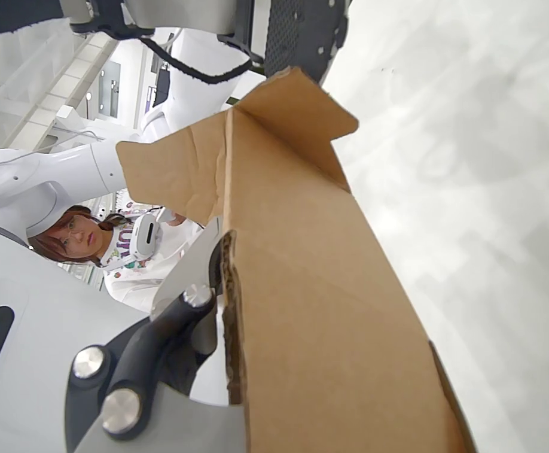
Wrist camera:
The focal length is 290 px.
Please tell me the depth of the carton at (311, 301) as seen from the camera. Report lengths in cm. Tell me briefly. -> Looks like 7.4 cm.
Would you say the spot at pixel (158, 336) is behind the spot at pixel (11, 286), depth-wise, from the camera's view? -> Nope
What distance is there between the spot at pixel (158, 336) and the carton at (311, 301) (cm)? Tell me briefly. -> Best guess: 4.0 cm.
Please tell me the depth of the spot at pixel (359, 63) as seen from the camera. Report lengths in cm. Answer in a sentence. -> That's 42.9 cm.
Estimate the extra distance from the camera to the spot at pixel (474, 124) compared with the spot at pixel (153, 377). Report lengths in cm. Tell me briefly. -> Estimated 20.1 cm.
